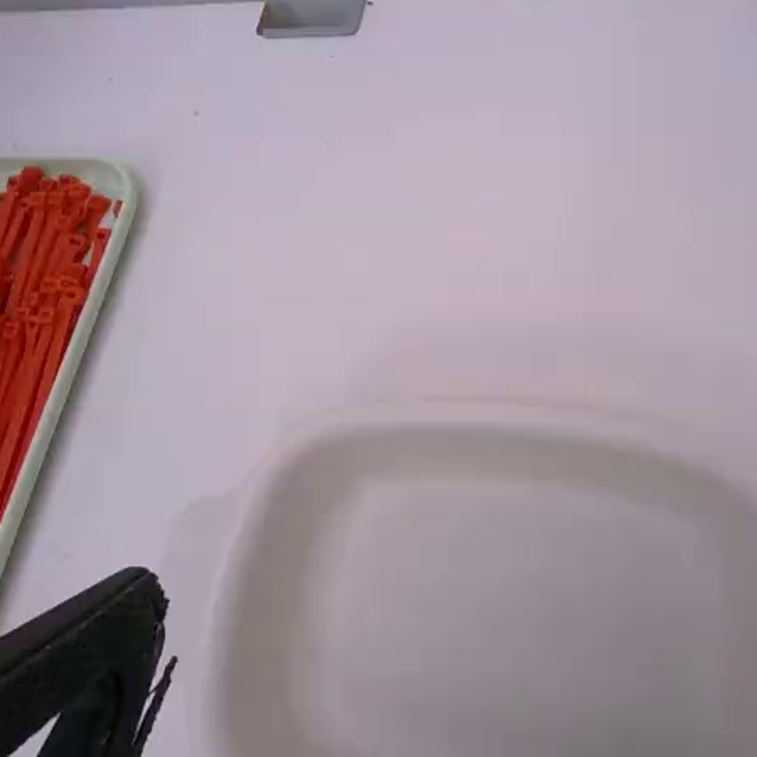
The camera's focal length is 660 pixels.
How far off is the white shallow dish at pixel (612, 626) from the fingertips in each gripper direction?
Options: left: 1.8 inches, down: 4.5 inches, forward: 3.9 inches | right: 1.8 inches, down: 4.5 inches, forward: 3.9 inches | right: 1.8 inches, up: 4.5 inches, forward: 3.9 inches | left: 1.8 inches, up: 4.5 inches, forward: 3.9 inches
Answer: right: 1.8 inches, down: 4.5 inches, forward: 3.9 inches
